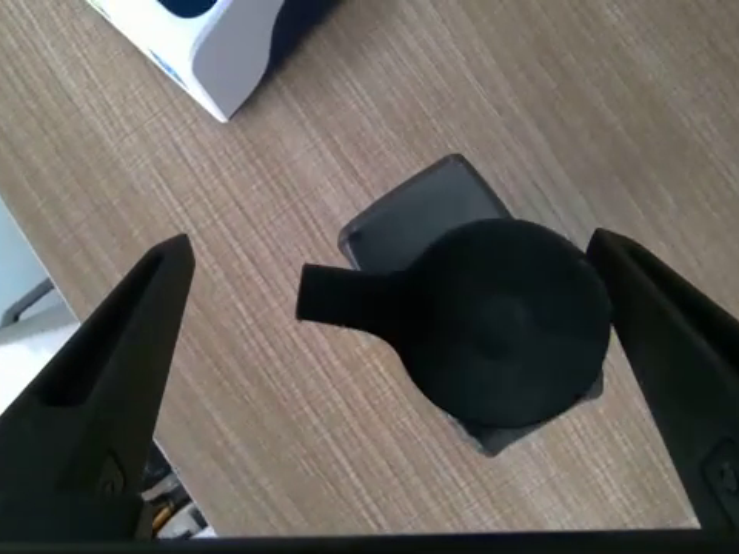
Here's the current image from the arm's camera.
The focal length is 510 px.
Estimate the distance from the camera to the spot at pixel 267,42. Answer: It's about 18.7cm away.
How much farther from the camera is the spot at pixel 225,217 than the spot at pixel 716,417? Answer: Approximately 13.3cm.
distance from camera to the spot at pixel 260,519? Answer: I'd say 21.1cm.
